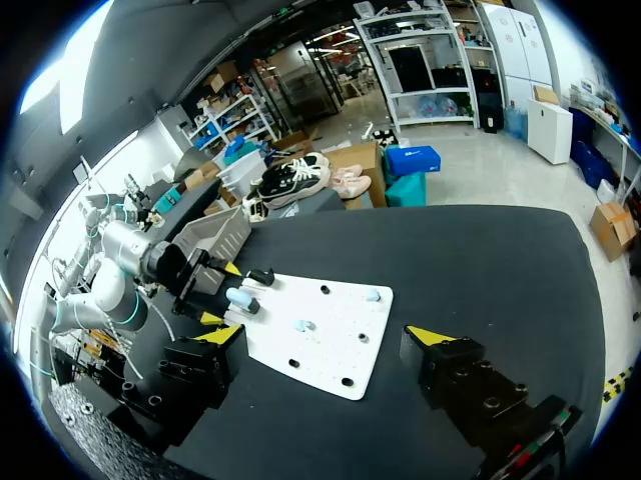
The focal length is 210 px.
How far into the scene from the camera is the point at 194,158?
3.262 m

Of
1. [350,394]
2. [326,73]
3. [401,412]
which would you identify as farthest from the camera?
[326,73]

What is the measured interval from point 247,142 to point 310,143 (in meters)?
0.854

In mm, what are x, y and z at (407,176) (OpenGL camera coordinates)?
(514, 468, -1194)

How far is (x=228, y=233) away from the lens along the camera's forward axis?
1.609ft

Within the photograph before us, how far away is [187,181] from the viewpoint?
2100 mm

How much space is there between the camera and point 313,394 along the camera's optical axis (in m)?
0.228

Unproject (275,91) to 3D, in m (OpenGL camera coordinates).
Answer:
(-0.819, 2.674, -2.723)

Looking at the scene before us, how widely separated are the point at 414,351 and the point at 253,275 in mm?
343

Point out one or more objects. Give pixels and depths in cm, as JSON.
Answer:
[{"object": "board", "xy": [331, 345], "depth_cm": 25.9}]

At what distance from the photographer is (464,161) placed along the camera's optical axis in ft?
5.248

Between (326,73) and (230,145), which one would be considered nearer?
(230,145)

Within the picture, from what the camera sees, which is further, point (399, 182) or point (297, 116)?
point (297, 116)

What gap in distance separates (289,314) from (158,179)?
527.4 cm

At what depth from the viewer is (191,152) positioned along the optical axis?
332.2 centimetres

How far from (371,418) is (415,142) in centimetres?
271.4

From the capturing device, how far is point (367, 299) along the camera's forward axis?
0.921 ft

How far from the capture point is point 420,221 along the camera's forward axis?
1.147ft
